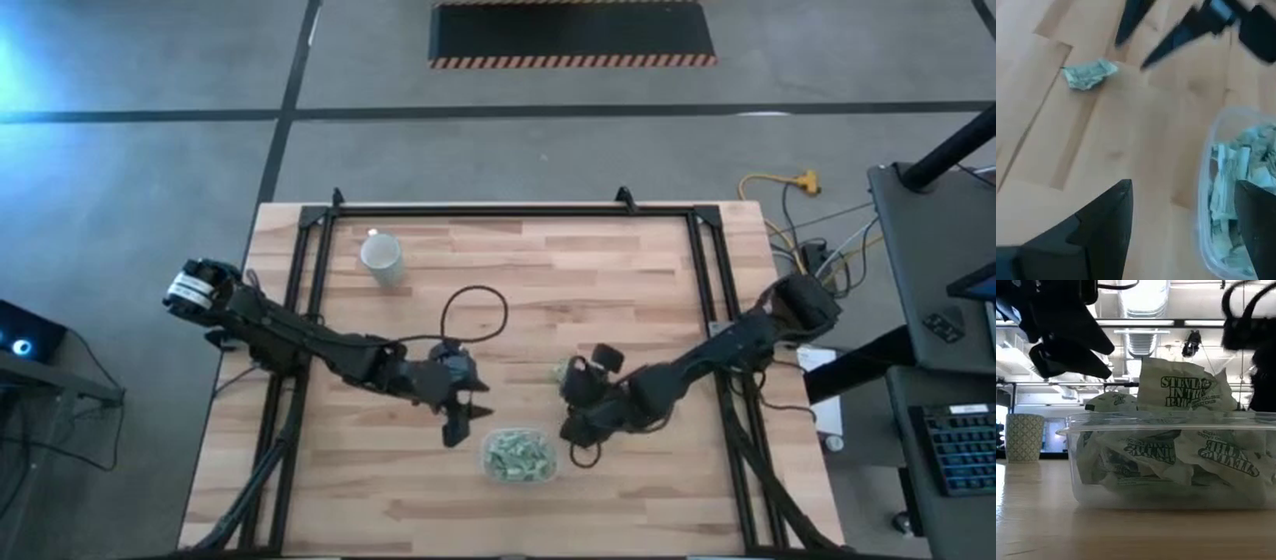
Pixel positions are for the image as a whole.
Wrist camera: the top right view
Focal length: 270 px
The distance between the camera and the loose sachet @ (1089, 73) comes out to 27.1 cm.
